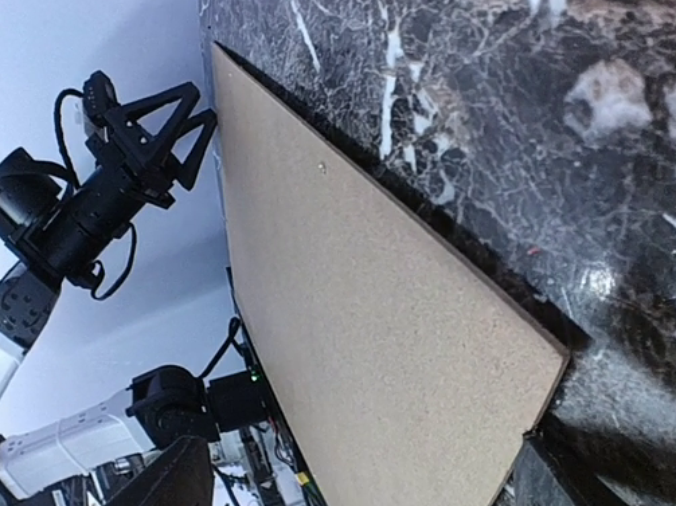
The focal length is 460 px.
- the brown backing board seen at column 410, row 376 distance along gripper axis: 4.4 centimetres
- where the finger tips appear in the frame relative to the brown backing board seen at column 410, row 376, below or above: below
